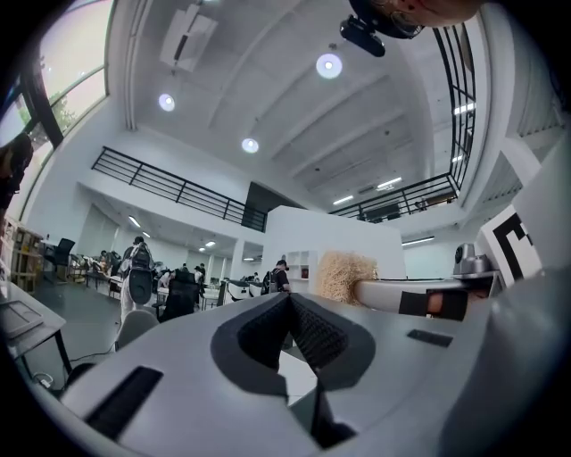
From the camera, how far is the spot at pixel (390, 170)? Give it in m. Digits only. 5.21
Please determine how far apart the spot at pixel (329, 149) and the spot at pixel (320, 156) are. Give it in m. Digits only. 0.47
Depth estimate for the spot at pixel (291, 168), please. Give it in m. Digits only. 6.04
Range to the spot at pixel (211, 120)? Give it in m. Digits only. 3.65
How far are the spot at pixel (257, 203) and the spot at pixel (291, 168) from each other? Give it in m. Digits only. 2.47
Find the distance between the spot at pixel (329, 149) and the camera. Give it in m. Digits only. 4.75
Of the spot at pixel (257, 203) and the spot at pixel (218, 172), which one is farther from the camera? spot at pixel (257, 203)
